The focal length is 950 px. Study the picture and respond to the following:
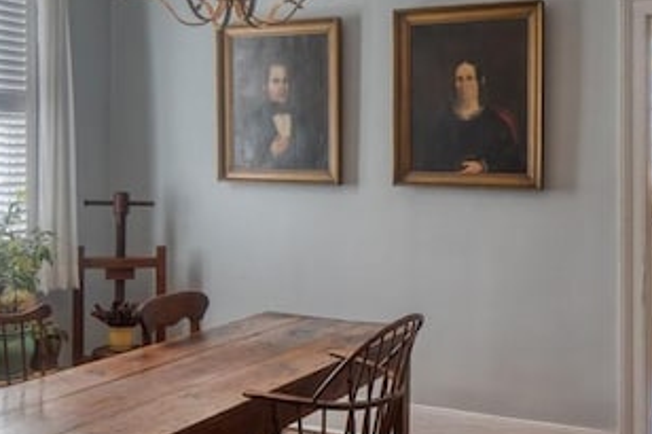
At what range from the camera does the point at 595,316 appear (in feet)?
13.9

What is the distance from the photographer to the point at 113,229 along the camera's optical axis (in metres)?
5.51

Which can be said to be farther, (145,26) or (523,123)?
(145,26)

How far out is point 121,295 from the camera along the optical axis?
5011mm

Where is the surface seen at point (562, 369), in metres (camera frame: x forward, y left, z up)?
(4.33, -1.09, -0.70)

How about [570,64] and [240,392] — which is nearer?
[240,392]

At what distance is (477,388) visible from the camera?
4.54 metres

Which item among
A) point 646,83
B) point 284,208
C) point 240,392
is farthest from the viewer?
point 284,208

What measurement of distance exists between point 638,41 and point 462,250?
4.09 feet

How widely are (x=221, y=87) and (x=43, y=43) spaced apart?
94cm

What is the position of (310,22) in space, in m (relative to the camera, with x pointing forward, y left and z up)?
(4.83, 0.08, 0.99)

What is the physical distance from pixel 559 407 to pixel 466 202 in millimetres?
1048

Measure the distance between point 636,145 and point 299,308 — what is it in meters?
1.91

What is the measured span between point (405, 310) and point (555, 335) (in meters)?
0.76

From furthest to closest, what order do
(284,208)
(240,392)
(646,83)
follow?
1. (284,208)
2. (646,83)
3. (240,392)

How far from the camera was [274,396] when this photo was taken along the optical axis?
2.69 metres

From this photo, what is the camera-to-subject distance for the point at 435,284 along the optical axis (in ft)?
15.2

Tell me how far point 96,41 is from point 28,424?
3289 millimetres

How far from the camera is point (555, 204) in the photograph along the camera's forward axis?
14.1ft

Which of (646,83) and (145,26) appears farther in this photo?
(145,26)

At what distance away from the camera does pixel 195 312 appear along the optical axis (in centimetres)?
394

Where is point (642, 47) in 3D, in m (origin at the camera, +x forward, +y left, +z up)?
(4.13, -1.39, 0.74)

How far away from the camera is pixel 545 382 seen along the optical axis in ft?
14.3
